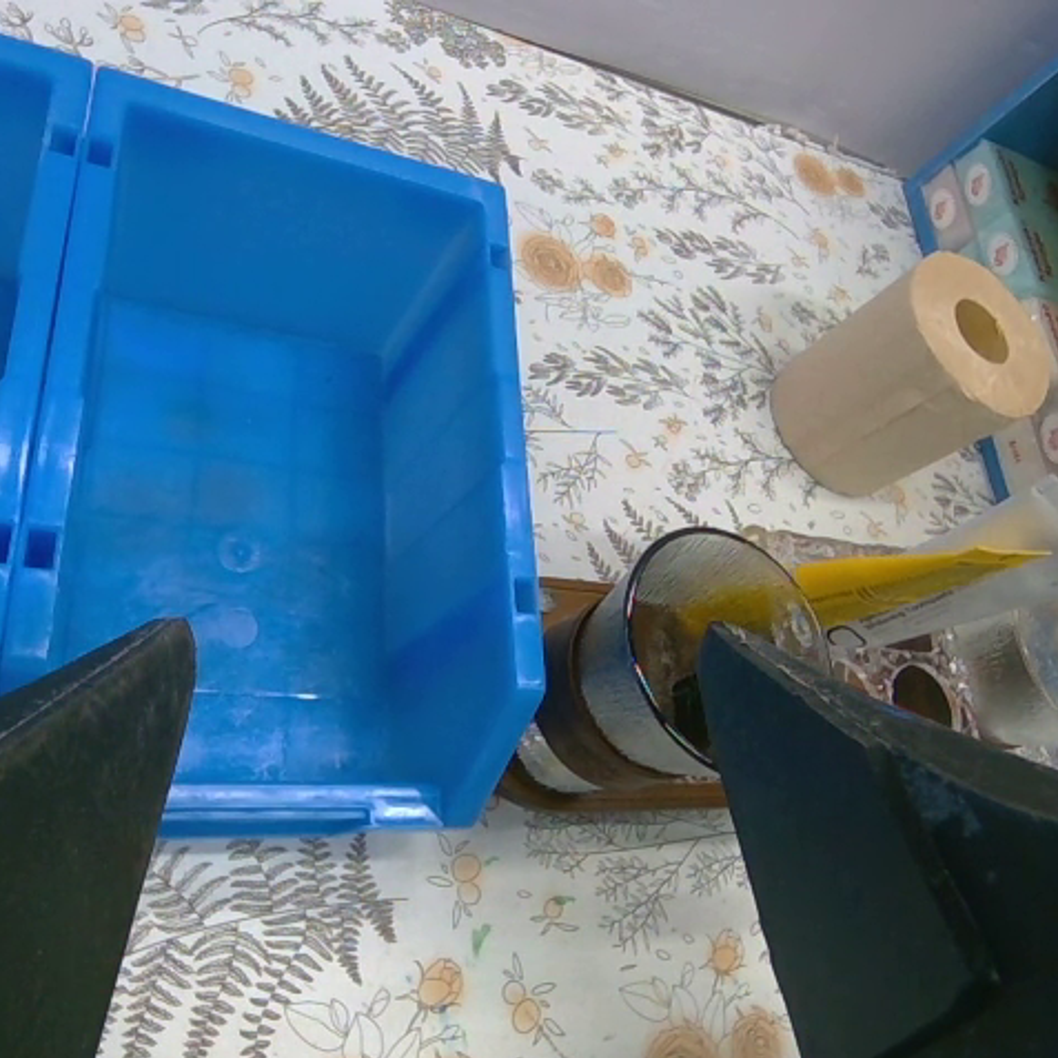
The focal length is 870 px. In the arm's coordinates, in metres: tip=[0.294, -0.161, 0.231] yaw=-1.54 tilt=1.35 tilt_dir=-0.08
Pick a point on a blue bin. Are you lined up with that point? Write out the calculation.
Blue bin: at (282, 453)
Spot straight below the gripper: (235, 788)
Error right in the picture ≈ 0.015 m
Error up in the picture ≈ 0.152 m
Picture right, in the arm's axes = (cos(yaw), sin(yaw)) = (cos(-1.54), sin(-1.54)) = (0.031, -1.000)
Picture up, in the arm's axes = (-sin(yaw), cos(yaw)) = (1.000, 0.031)
Move = error right × picture right + error up × picture up = 0.015 × (0.031, -1.000) + 0.152 × (1.000, 0.031) = (0.152, -0.010) m
New position = tip + move = (0.294, -0.161) + (0.152, -0.010) = (0.446, -0.171) m
Length of the move = √(0.152² + (-0.010)²) = 0.152 m
Lined up (within 0.02 m)? 0.152 ≥ 0.02, so no
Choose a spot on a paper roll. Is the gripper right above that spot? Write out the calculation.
Paper roll: at (939, 364)
Spot straight below the gripper: (235, 788)
Error right in the picture ≈ 0.317 m
Error up in the picture ≈ 0.225 m
Picture right, in the arm's axes = (cos(yaw), sin(yaw)) = (cos(-1.54), sin(-1.54)) = (0.031, -1.000)
Picture up, in the arm's axes = (-sin(yaw), cos(yaw)) = (1.000, 0.031)
Move = error right × picture right + error up × picture up = 0.317 × (0.031, -1.000) + 0.225 × (1.000, 0.031) = (0.235, -0.310) m
New position = tip + move = (0.294, -0.161) + (0.235, -0.310) = (0.529, -0.471) m
Length of the move = √(0.235² + (-0.310)²) = 0.389 m
Lined up (within 0.02 m)? 0.389 ≥ 0.02, so no
